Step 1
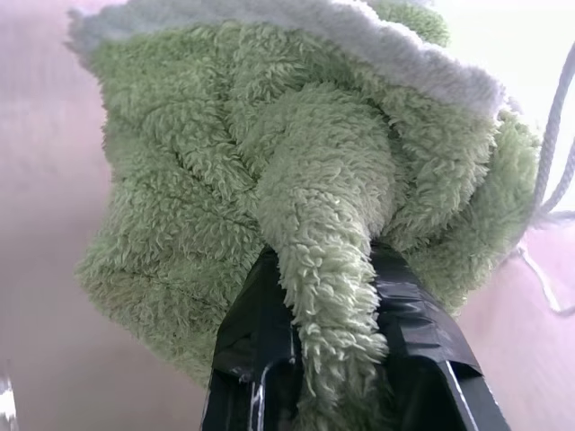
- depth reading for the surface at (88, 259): 8.8 cm
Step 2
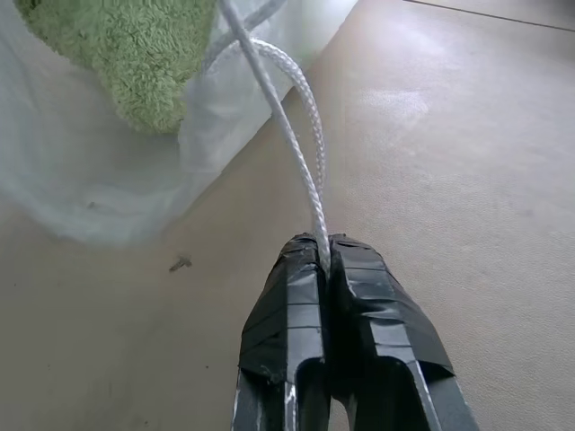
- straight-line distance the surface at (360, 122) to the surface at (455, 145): 4.7 cm
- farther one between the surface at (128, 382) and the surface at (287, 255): the surface at (128, 382)
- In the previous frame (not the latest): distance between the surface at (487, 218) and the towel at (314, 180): 4.5 cm
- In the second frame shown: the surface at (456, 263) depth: 13.0 cm
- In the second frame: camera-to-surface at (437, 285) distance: 12.5 cm
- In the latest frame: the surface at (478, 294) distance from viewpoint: 12.2 cm
